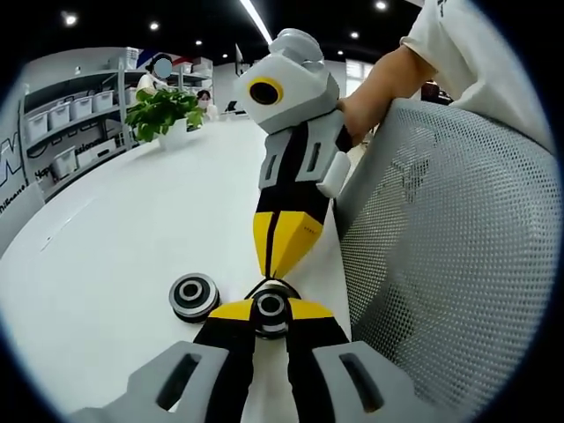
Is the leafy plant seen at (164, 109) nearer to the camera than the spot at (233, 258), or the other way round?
spot at (233, 258)
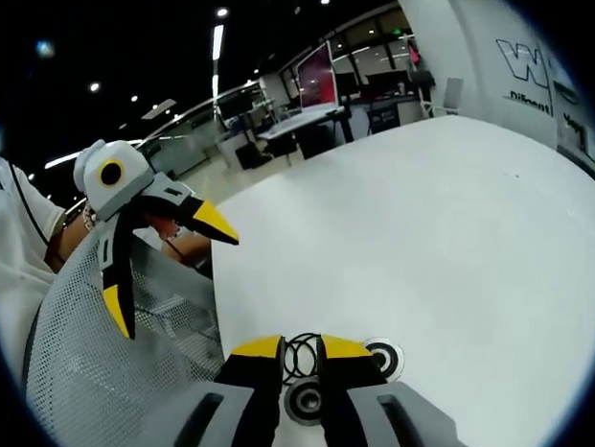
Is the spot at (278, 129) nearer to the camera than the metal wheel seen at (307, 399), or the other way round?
metal wheel seen at (307, 399)
